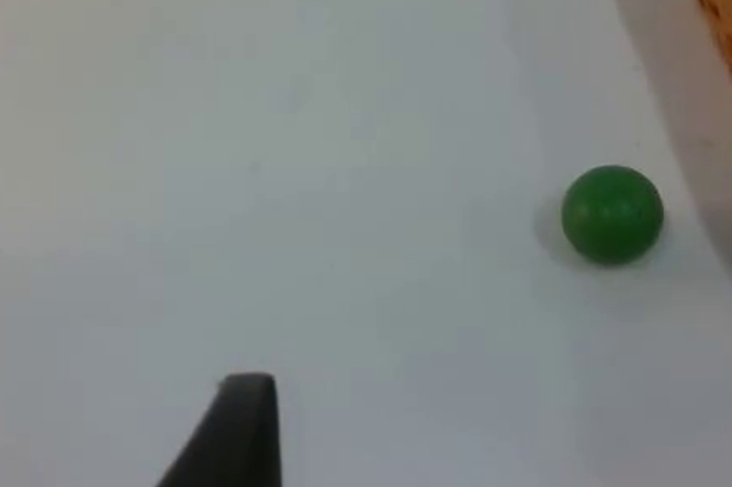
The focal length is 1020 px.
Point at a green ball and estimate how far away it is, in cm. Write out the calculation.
Pixel: (614, 207)
Edges: (562, 215), (662, 215)
Apparent span = 662 - 562 = 100 px
Physical span ≈ 4.2 cm
Distance = focal length · physical span / apparent span = 1020 · 4.2 / 100 = 42.8 cm
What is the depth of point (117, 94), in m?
0.55
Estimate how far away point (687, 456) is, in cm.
41.0
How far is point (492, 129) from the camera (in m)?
0.53
